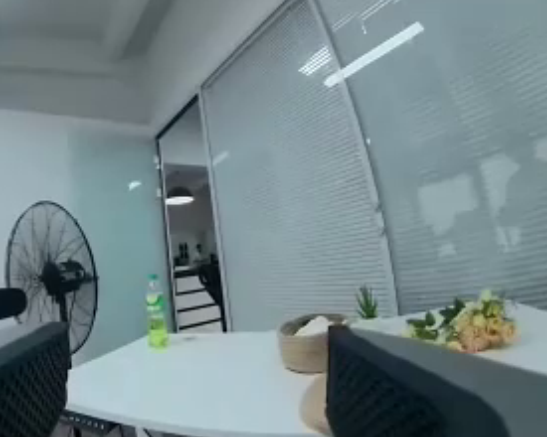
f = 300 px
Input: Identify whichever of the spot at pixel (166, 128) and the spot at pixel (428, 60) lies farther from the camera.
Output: The spot at pixel (166, 128).
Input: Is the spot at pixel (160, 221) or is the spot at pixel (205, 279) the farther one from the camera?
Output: It would be the spot at pixel (160, 221).
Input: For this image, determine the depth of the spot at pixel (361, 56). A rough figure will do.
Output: It's roughly 121 centimetres from the lens.
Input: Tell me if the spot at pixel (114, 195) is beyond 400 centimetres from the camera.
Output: no
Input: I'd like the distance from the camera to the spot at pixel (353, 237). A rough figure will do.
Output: Somewhere near 132 centimetres.
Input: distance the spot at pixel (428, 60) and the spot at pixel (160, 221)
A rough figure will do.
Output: 235 centimetres or so.
